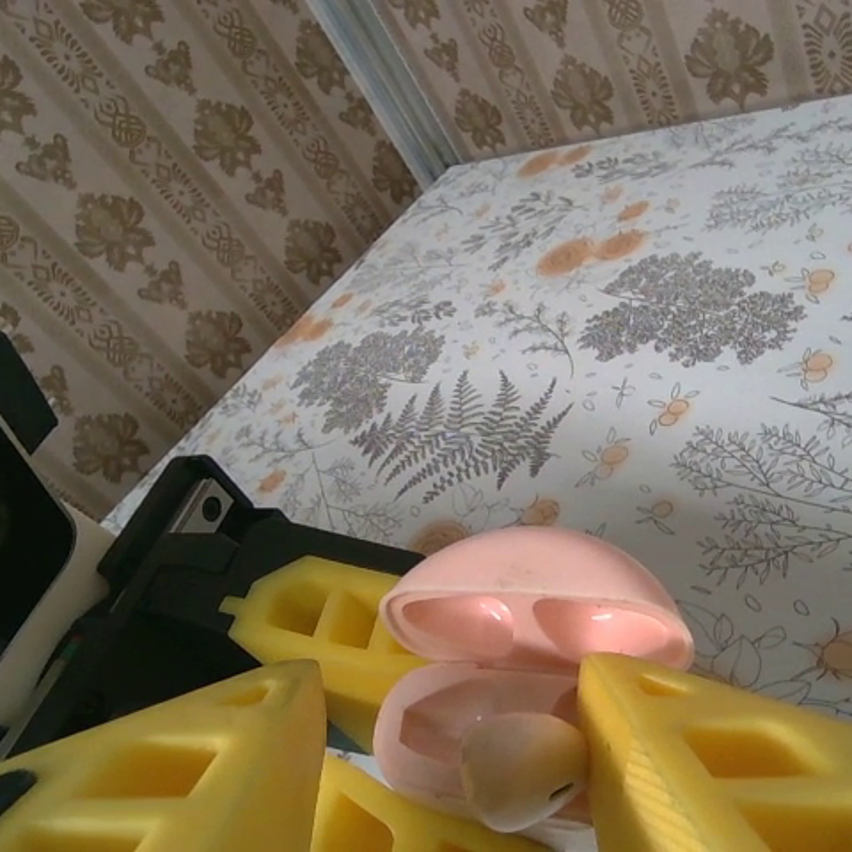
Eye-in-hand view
<question>How much do the fingers need to go left or right to get in line with the lid? Tell me briefly.</question>
<answer>Approximately 12 mm to the right.</answer>
<question>Vertically, in the tool's frame, how far is it from the tool tip's line to the lid? Tell me briefly.</question>
<answer>Move 9 mm up.</answer>
<question>how far forward along the gripper's axis is the lid relative to the finger tips
Tell me briefly.</question>
<answer>7 mm from the fingertips.</answer>
